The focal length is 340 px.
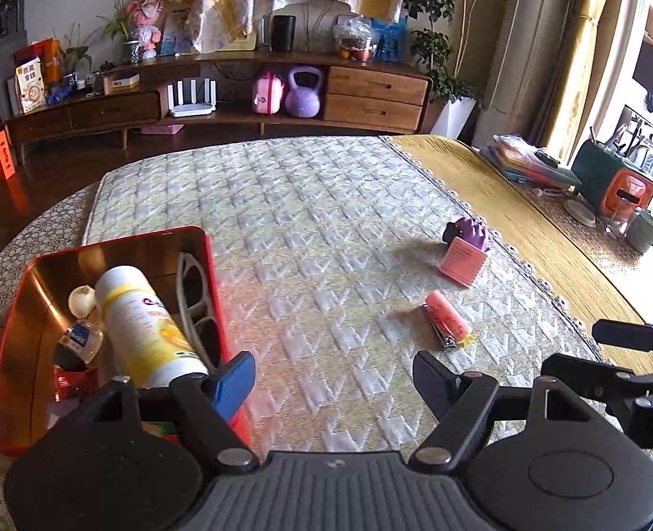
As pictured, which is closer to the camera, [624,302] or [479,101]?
[624,302]

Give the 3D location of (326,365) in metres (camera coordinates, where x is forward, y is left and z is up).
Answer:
(0.264, 0.000, -0.080)

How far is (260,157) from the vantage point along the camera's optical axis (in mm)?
517

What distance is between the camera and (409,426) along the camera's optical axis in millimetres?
229

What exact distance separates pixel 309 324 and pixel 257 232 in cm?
13.8

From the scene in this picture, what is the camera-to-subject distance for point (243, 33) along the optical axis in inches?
55.67

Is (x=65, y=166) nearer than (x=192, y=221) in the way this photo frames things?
No

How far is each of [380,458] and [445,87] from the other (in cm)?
181.4

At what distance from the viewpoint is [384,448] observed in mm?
215

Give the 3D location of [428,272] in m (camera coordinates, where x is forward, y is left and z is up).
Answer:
(0.361, -0.111, -0.007)

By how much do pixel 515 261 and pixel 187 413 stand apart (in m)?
0.43

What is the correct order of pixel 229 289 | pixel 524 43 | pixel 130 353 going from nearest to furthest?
pixel 130 353, pixel 229 289, pixel 524 43

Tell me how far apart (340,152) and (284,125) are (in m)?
1.38

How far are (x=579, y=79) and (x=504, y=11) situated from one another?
0.57m

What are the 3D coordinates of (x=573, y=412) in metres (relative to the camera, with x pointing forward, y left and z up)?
(0.062, -0.062, -0.037)

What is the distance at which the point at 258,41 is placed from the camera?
5.020 ft

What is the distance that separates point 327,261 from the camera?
1.165 ft

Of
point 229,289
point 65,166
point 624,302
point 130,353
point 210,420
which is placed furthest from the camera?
point 65,166

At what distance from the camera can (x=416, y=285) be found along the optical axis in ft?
1.13

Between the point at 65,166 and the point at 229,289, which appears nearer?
the point at 229,289

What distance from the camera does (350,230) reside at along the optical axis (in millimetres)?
401

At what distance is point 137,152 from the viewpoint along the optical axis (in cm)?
154.0

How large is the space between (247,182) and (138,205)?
6.10 inches
